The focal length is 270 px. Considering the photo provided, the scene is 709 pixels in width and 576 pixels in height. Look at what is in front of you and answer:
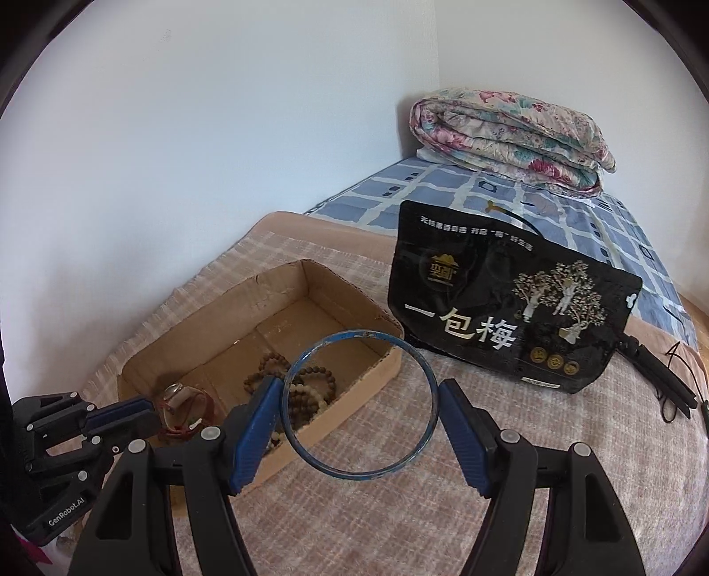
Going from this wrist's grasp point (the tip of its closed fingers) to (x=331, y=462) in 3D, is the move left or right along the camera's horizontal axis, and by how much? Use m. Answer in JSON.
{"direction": "left", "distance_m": 0.023}

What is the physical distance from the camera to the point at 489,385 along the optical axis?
0.809ft

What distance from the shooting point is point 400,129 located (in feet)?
2.782

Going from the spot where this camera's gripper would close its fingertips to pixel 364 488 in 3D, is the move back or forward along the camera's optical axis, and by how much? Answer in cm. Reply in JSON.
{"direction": "forward", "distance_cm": 5.9}

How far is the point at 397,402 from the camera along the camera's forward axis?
245 millimetres

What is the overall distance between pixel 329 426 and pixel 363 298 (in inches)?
4.79

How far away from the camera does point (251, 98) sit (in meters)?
0.360

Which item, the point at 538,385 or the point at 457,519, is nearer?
the point at 457,519

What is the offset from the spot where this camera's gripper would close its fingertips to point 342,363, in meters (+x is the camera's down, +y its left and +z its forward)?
(0.020, 0.016, 0.146)

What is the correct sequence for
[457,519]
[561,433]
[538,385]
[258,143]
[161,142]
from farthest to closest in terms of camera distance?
[258,143] > [161,142] > [538,385] > [561,433] > [457,519]

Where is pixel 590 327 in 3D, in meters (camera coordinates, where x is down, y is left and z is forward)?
(0.018, -0.210, 0.178)

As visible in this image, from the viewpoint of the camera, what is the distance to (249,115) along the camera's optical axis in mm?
376

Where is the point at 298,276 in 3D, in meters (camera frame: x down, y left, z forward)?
(-0.038, 0.071, 0.325)

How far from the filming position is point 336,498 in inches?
7.21

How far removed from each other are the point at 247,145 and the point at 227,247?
0.650 ft

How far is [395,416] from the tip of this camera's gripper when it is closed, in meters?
0.128

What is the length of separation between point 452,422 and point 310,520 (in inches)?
6.52

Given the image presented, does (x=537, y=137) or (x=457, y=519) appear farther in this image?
(x=537, y=137)

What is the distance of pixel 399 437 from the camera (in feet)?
0.721

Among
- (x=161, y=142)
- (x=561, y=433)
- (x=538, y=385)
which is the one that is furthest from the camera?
(x=161, y=142)

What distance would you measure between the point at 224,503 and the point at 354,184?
0.809 m

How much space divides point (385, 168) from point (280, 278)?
2.400 ft

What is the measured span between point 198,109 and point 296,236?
0.972 ft

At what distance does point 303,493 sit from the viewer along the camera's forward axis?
0.611 feet

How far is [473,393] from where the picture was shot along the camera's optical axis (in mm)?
243

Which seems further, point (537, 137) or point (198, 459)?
point (537, 137)

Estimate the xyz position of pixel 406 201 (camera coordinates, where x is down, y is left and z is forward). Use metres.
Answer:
(-0.089, -0.041, 0.214)
